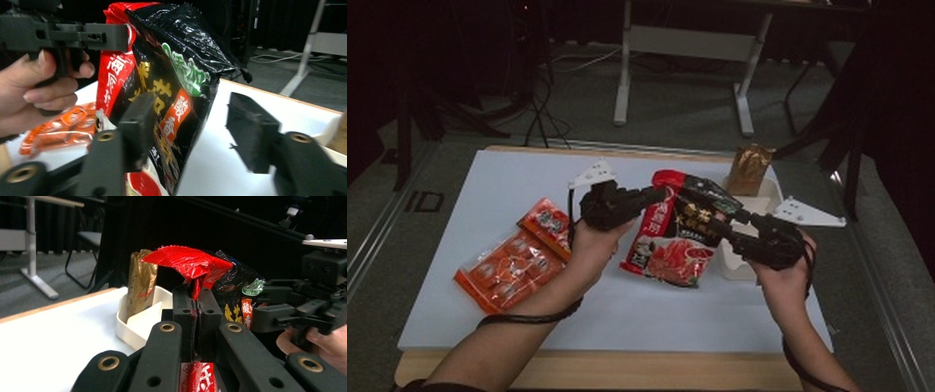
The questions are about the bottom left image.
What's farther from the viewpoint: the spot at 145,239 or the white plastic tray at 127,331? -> The more distant is the spot at 145,239.
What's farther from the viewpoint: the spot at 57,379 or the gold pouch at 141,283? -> The more distant is the gold pouch at 141,283.
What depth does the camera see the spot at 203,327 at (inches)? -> It's roughly 3.1 in from the lens.
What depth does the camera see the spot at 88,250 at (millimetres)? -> Depth: 2433 mm.
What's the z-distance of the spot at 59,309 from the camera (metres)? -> It's roughly 0.399 m from the lens.
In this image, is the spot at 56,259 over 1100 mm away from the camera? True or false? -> true
